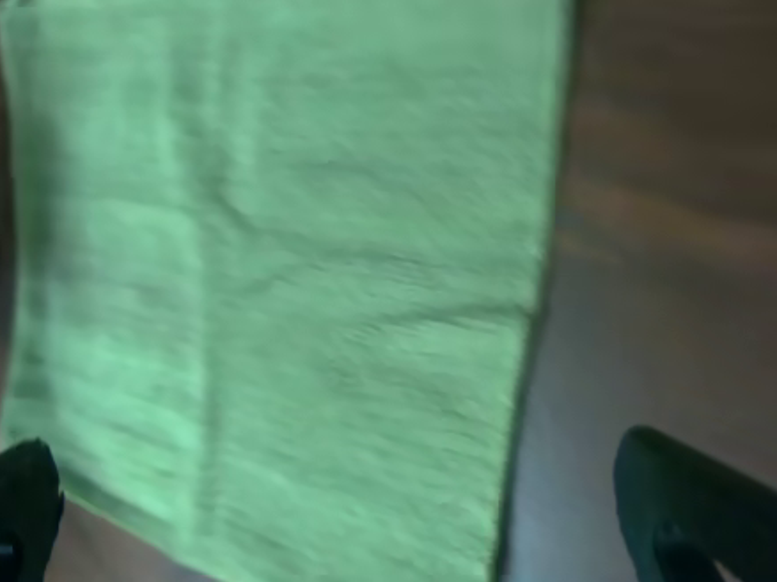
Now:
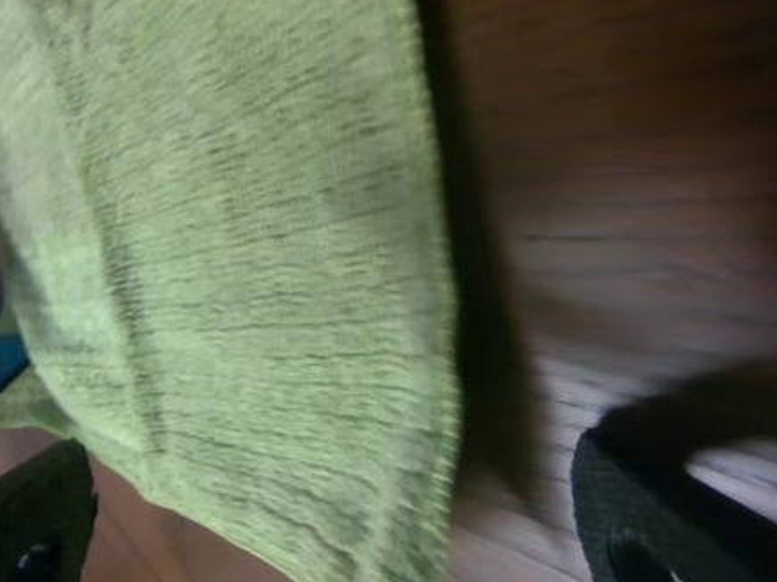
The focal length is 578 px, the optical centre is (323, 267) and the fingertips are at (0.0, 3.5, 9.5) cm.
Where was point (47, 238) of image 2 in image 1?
[115, 337]
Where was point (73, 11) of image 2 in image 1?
[239, 226]
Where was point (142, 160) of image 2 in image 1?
[271, 352]
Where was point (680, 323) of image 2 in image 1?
out of view
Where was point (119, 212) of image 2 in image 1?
[230, 369]
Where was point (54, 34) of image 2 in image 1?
[210, 231]
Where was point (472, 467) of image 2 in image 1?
out of view
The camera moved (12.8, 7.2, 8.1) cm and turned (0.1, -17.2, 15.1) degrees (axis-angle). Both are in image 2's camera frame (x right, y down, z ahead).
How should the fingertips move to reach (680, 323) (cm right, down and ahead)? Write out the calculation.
Same point in image 1: out of view, so can't triangulate
Depth by eye ≈ 8.1 cm
Right of the camera = (x - centre x) * depth / focal length = (680 - 323) * 8.1 / 578 = 5.0 cm
Down from the camera = (y - centre y) * depth / focal length = (323 - 267) * 8.1 / 578 = 0.8 cm
From the fingertips = (right, down, depth) - fingertips = (5.0, 0.8, 8.1) - (0.0, 3.5, 9.5) = (5.0, -2.7, -1.4) cm
Would closing now pinch that exact spot? no
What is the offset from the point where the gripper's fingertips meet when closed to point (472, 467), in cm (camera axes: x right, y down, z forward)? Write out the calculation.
Same point in image 1: out of view, so can't triangulate
Depth by eye ≈ 11.2 cm
Right of the camera = (x - centre x) * depth / focal length = (472 - 323) * 11.2 / 578 = 2.9 cm
Down from the camera = (y - centre y) * depth / focal length = (467 - 267) * 11.2 / 578 = 3.9 cm
From the fingertips = (right, down, depth) - fingertips = (2.9, 3.9, 11.2) - (0.0, 3.5, 9.5) = (2.9, 0.4, 1.7) cm
Would closing now pinch that exact spot? maybe
